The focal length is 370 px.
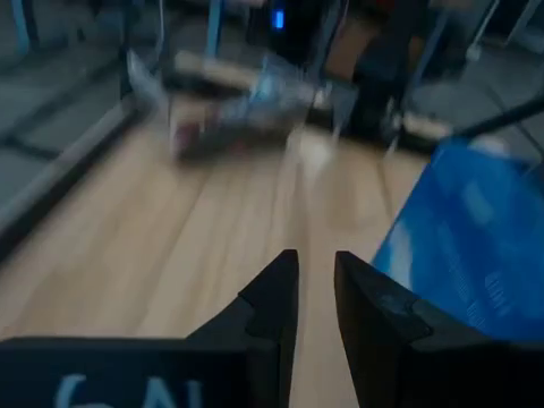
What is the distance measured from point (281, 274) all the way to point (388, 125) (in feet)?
2.108

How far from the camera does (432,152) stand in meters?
0.677

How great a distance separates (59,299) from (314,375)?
22.8cm

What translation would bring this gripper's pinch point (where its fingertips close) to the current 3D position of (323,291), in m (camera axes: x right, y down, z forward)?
(0.040, 0.073, 0.277)

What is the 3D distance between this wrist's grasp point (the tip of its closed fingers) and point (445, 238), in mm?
177

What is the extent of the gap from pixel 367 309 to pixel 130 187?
1.385 feet

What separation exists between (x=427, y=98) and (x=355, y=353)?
3.557m

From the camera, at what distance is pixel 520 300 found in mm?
170

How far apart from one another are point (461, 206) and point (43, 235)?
375 mm

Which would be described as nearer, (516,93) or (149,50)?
(149,50)

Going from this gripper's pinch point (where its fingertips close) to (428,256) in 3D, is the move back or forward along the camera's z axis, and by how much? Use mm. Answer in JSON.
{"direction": "forward", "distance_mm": 158}

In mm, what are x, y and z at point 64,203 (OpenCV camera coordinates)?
(-226, 0, 407)

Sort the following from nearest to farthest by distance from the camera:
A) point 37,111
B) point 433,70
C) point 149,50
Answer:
point 37,111
point 433,70
point 149,50

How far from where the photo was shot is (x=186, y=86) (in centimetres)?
66.7

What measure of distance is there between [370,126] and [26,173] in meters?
1.628

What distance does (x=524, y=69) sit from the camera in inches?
190.84

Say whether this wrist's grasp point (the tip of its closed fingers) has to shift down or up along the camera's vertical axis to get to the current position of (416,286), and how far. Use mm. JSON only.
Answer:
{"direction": "down", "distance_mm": 43}

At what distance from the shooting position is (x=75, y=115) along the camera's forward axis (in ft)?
7.040

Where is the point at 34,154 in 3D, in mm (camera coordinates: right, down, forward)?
(-1133, -235, 1796)

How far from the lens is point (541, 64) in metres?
5.138

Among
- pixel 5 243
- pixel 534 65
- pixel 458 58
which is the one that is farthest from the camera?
pixel 534 65

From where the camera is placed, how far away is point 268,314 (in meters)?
0.066

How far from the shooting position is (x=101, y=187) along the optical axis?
17.29 inches

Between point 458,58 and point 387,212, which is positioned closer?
point 387,212

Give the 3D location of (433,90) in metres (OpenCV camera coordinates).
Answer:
(1.525, -1.073, 3.391)

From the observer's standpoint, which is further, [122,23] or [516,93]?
[516,93]

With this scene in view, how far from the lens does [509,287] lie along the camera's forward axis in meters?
0.179
